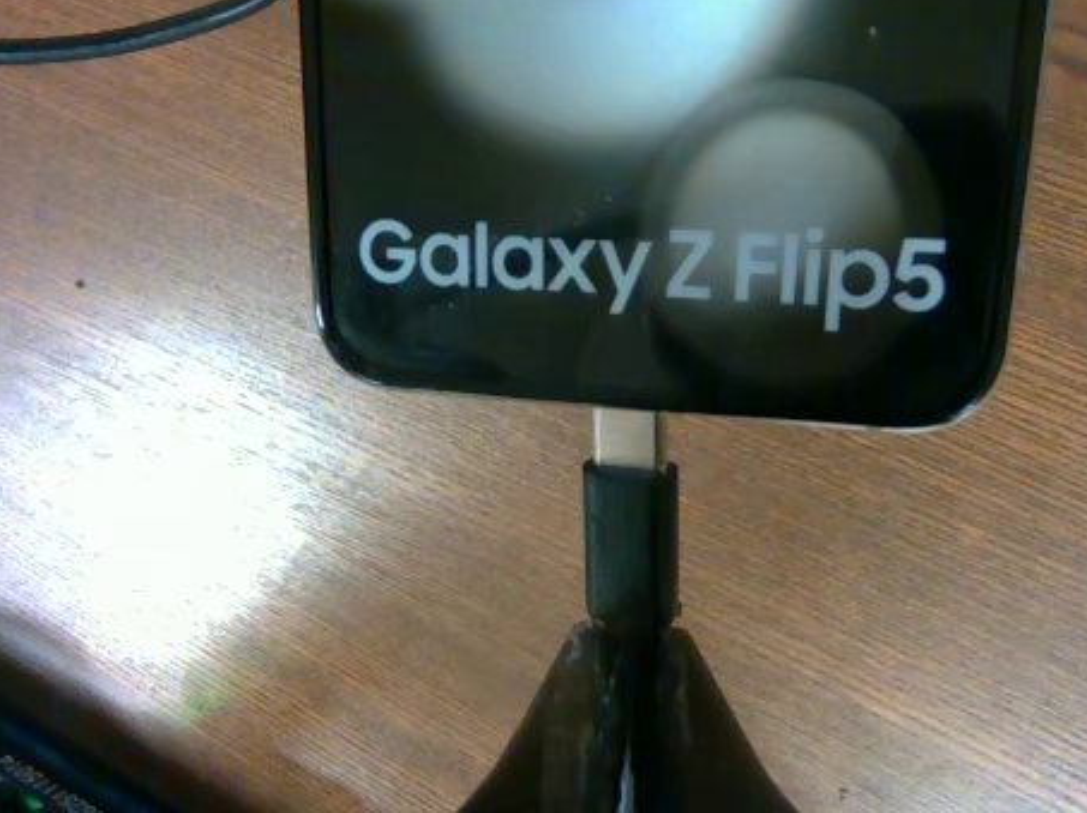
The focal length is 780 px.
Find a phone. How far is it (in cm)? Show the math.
Location: (668, 152)
Endpoints: (313, 189), (1023, 189)
Apparent size = 1023 - 313 = 710 px
Actual size: about 6.9 cm
Depth = focal length * actual size / apparent size = 780 * 6.9 / 710 = 7.6 cm
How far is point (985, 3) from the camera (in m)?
0.07
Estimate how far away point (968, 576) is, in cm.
21.0
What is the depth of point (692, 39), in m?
0.07
